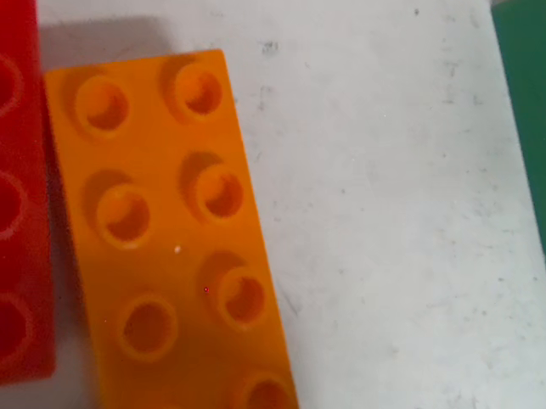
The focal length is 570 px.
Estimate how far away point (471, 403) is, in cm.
13.4
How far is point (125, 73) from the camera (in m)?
0.093
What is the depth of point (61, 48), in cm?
11.0
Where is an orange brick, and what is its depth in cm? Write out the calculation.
Location: (172, 274)
Edge pixels: (80, 291), (268, 260)
Apparent span = √((268 - 80)² + (291 - 260)²) = 191 px
Actual span ≈ 3.1 cm
Depth = focal length × actual span / apparent span = 570 × 3.1 / 191 = 9.3 cm
